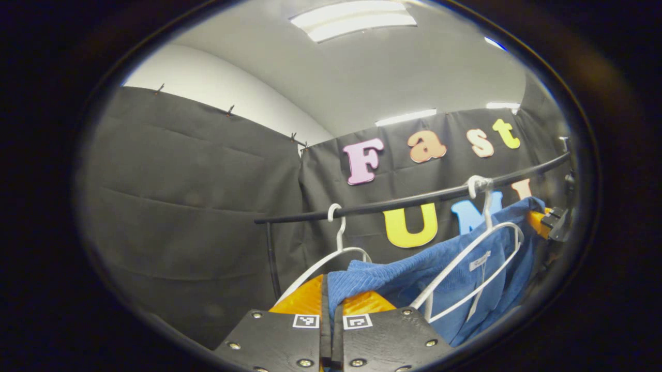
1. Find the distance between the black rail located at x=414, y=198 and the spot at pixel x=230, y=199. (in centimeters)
89.4
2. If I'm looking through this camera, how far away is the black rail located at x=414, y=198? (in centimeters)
24.9
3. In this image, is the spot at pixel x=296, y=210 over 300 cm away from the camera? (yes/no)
no
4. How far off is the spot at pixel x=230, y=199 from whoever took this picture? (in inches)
31.7
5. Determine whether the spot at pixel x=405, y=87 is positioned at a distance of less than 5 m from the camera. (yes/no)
yes
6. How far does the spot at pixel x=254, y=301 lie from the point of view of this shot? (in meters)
0.644
